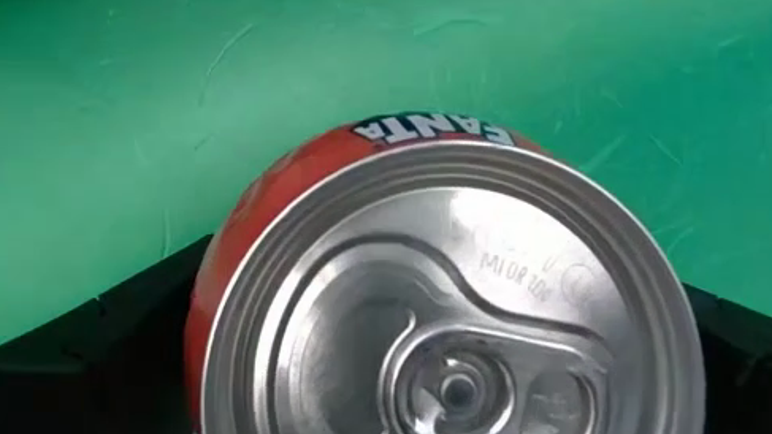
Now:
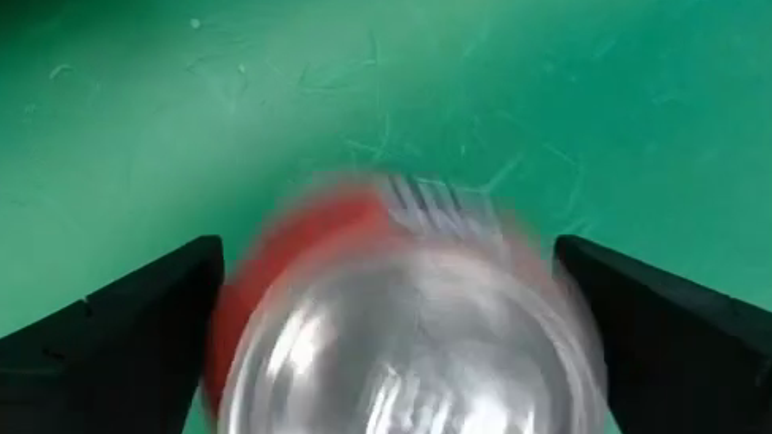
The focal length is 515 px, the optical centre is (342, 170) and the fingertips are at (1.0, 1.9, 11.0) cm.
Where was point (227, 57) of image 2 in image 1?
out of view
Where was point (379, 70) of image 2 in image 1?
[481, 28]
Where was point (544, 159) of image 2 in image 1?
[646, 149]
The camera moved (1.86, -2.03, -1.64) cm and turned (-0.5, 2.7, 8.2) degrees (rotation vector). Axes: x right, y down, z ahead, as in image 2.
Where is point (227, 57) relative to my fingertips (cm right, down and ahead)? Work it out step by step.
In image 1: out of view, so can't triangulate
Estimated depth ~ 19.0 cm
Right of the camera = (x - centre x) * depth / focal length = (227 - 342) * 19.0 / 515 = -4.2 cm
Down from the camera = (y - centre y) * depth / focal length = (57 - 170) * 19.0 / 515 = -4.2 cm
From the fingertips = (right, down, depth) - fingertips = (-4.2, -4.2, 19.0) - (1.0, 1.9, 11.0) = (-5.2, -6.1, 8.0) cm
If I closed now, would that point be between the fingertips? no
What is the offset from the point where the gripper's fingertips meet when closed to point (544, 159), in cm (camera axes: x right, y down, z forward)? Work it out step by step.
In image 1: (646, 149)
Lens distortion: small
With the camera's turn undone = (646, 149) rotated by (0.5, -2.7, -8.2) degrees = (608, 105)
Shift in x = 608 - 544 = 64 px
Pixels from centre = 608 - 342 = 266 px
Depth = (focal length * move right - pixels from centre * move ahead) / shift = (515 * 1.86 - 266 * (-1.64)) / 64 = (957.9 - (-436.24)) / 64 = 1394.14 / 64 = 21.8 cm
Right of the camera = (x - centre x) * depth / focal length = (544 - 342) * 21.8 / 515 = 8.6 cm
Down from the camera = (y - centre y) * depth / focal length = (159 - 170) * 21.8 / 515 = -0.5 cm
From the fingertips = (right, down, depth) - fingertips = (8.6, -0.5, 21.8) - (1.0, 1.9, 11.0) = (7.6, -2.4, 10.8) cm
If I closed now, would that point be between the fingertips? no
